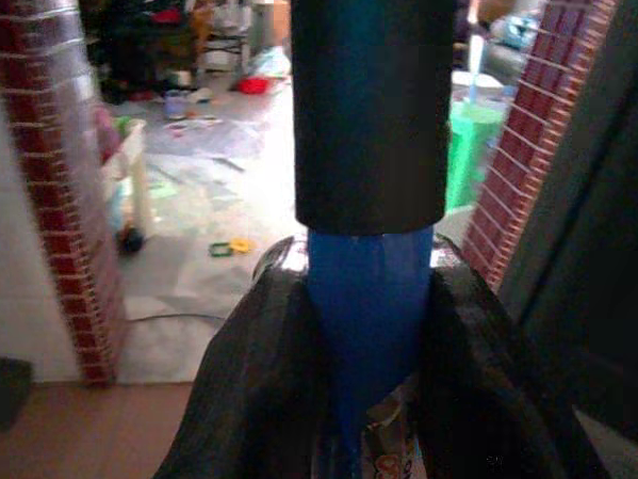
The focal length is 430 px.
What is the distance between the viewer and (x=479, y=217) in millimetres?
1010

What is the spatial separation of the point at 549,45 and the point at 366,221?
0.914 metres

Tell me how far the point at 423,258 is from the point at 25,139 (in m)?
0.729

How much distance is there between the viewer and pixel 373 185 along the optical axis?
0.060m

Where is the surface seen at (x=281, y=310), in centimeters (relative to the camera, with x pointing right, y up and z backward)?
(-0.6, -1.1, -6.5)

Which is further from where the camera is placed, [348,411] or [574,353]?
[574,353]

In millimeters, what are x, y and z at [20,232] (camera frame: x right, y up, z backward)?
(-501, 12, -722)

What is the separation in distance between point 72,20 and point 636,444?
1385 mm

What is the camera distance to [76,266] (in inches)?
30.80

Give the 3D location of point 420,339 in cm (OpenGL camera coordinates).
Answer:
(1.7, -1.7, -7.4)

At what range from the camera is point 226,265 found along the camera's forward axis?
1.350m

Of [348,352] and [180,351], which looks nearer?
[348,352]

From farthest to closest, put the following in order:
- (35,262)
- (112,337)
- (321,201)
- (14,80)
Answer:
(112,337) → (35,262) → (14,80) → (321,201)

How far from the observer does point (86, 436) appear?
867 mm

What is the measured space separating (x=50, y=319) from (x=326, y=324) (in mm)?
946

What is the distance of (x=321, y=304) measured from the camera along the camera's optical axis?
6.9 cm

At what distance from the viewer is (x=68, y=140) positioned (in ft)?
2.298

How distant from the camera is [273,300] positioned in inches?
2.64

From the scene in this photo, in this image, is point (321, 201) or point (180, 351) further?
point (180, 351)

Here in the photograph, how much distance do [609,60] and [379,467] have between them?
845 mm

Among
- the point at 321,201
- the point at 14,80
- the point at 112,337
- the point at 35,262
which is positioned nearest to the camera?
the point at 321,201

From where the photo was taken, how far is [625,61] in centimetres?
70.2
